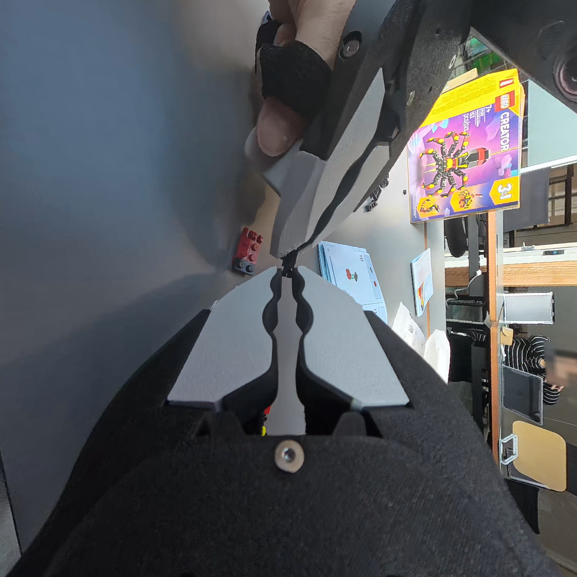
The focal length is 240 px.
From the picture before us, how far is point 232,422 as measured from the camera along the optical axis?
0.06 meters

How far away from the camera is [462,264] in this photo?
2710 mm

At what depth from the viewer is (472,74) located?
44.9cm

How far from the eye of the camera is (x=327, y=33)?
0.332ft

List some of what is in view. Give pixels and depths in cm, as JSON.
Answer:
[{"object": "red brick assembly", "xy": [248, 251], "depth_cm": 16.9}]

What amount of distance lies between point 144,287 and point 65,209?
0.149 ft

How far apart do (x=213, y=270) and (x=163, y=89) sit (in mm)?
102

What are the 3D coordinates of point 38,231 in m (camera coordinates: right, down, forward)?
(-0.102, -0.023, 0.098)

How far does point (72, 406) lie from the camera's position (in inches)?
4.17

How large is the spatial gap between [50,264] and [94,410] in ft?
0.22

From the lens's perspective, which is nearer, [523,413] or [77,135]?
[77,135]

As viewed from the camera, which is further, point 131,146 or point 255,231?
point 255,231

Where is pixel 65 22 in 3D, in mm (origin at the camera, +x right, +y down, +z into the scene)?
(-96, -114, 104)

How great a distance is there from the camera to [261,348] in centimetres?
7.8

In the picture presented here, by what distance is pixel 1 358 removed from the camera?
0.300 feet

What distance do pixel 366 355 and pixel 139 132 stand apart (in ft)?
0.49

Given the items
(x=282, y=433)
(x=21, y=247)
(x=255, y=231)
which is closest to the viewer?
(x=21, y=247)

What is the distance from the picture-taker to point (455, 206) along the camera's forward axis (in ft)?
1.25
